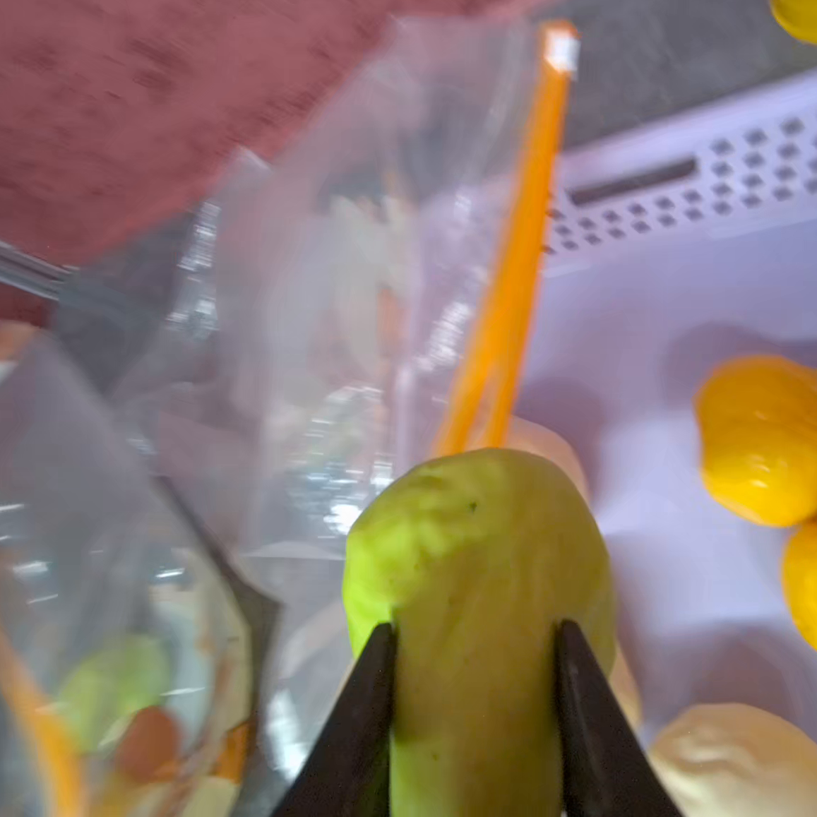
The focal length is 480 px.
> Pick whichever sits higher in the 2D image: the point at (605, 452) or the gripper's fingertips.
In the 2D image, the point at (605, 452) appears higher than the gripper's fingertips.
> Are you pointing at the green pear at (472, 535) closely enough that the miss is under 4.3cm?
yes
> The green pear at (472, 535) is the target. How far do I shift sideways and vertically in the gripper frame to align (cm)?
The sideways and vertical offset from the gripper's axis to the green pear at (472, 535) is 0.2cm to the left and 2.1cm up.
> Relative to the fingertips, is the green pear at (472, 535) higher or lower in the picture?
In the picture, the green pear at (472, 535) appears higher than the fingertips.
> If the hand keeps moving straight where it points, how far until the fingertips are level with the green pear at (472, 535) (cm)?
The approach-axis offset between the TCP and the green pear at (472, 535) is 0.9cm.
